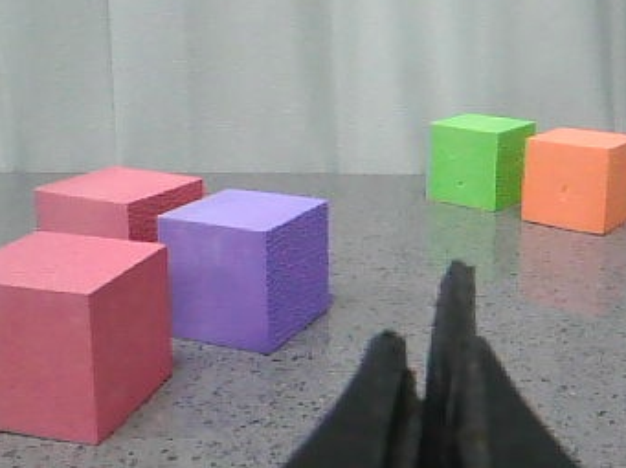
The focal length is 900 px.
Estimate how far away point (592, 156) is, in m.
0.602
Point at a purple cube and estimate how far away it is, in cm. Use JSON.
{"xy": [246, 252], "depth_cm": 40.9}
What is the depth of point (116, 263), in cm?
35.5
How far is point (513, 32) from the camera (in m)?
0.759
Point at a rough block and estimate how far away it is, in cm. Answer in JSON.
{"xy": [581, 171], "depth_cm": 60.9}
